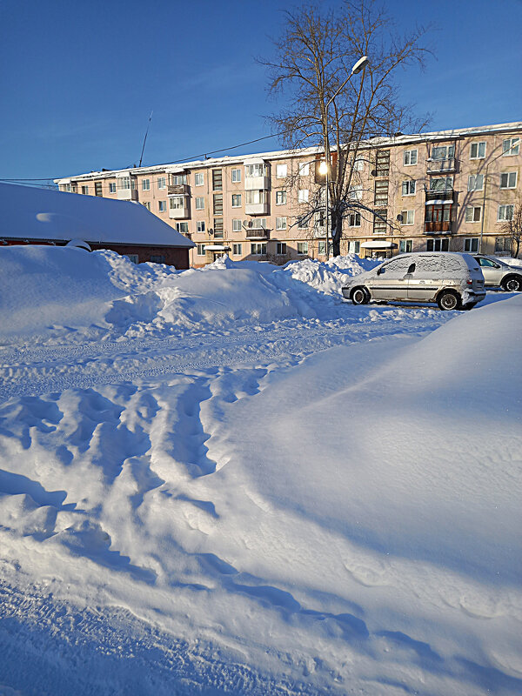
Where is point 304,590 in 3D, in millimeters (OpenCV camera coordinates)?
(221, 1242, 2152)

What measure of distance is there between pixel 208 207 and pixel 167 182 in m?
6.60

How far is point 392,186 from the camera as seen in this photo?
41688 millimetres

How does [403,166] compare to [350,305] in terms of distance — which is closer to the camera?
[350,305]

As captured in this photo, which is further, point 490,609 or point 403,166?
point 403,166

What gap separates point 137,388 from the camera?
5.10 m

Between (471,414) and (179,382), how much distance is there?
3411mm

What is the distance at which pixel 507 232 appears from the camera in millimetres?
36906

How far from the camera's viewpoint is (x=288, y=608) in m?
2.05

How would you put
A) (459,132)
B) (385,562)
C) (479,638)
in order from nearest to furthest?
(479,638)
(385,562)
(459,132)

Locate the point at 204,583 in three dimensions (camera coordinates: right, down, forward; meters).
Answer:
(-0.30, 1.25, 2.22)

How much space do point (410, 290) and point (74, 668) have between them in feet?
41.6

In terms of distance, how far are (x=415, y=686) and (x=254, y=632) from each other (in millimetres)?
700

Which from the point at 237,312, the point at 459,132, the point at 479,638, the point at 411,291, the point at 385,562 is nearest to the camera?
the point at 479,638

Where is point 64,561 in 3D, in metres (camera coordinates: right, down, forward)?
(-1.12, 1.22, 2.40)

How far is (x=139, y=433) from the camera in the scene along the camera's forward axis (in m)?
3.89

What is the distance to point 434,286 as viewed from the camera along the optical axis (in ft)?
40.6

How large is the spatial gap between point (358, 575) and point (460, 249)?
42.9 m

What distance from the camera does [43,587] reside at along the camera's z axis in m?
2.26

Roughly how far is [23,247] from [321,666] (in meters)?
11.6

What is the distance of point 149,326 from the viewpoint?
8.84m

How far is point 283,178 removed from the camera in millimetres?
45156
